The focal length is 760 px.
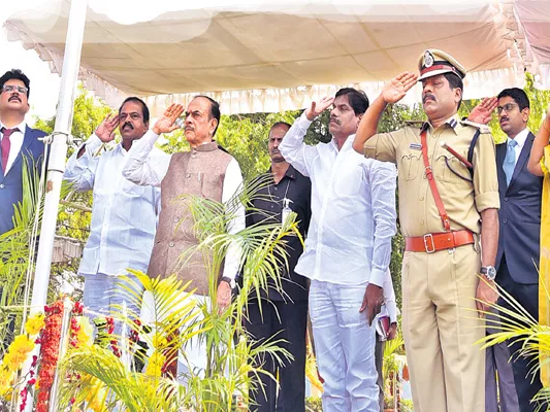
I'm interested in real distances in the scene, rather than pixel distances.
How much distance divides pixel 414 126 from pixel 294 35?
1.20m

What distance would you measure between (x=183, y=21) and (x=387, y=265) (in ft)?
6.59

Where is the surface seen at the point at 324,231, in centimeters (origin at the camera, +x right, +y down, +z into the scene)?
(29, 15, 446)

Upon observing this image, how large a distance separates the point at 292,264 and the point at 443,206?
1340 millimetres

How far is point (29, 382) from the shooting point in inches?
122

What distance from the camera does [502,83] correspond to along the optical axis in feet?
16.4

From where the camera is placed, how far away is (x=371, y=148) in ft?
13.2

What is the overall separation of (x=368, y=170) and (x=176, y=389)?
1825 millimetres

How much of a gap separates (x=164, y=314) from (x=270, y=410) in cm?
138

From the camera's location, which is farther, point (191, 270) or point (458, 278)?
point (191, 270)

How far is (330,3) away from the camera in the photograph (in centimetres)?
443

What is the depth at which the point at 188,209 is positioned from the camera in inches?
173

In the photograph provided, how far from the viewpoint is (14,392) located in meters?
3.17

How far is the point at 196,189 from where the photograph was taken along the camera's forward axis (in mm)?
4577

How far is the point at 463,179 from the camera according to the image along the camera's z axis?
12.3ft

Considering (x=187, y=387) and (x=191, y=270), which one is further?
(x=191, y=270)

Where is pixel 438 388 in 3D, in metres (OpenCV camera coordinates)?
(0.79, 0.89, 3.66)

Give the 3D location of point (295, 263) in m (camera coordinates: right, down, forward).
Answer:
(0.13, 0.36, 4.79)

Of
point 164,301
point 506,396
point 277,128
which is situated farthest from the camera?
point 277,128

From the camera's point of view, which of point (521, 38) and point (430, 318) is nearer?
point (430, 318)

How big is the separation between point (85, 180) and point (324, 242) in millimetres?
1881

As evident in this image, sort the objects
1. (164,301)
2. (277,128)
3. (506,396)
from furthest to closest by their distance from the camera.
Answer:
(277,128) → (506,396) → (164,301)

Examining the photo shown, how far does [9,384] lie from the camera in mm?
3192
